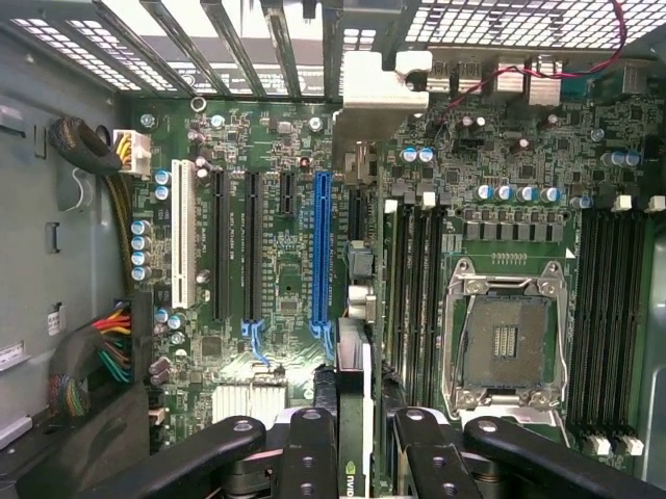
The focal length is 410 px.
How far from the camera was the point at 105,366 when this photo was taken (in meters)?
0.217

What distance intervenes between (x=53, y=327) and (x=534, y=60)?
27.5cm

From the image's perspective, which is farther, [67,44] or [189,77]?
[189,77]

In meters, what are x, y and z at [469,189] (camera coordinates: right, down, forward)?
(0.083, -0.039, 0.248)

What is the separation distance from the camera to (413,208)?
0.243 m

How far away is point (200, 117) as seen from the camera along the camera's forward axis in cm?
24.3

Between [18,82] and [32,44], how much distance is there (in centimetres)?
1.7

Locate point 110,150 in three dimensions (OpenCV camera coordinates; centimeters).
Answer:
(-11.9, -5.6, 21.8)

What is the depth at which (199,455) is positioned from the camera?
0.086 metres

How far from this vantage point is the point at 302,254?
25.0cm

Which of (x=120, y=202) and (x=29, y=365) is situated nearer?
(x=29, y=365)

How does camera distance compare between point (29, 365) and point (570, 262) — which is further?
point (570, 262)

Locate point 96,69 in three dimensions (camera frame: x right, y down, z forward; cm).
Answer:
(-11.4, -8.9, 19.5)

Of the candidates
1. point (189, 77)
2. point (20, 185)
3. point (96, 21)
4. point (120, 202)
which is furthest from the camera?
point (120, 202)

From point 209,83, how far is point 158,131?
0.157 feet

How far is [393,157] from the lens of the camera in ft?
0.807

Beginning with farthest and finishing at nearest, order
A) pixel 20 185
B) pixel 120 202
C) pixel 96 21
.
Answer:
pixel 120 202 > pixel 20 185 > pixel 96 21

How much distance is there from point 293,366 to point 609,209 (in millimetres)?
212

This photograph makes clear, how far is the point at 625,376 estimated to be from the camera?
256 mm

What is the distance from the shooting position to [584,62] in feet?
0.722

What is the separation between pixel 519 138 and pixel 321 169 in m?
0.121

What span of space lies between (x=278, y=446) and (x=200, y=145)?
0.195 metres

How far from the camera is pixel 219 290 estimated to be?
0.248 metres
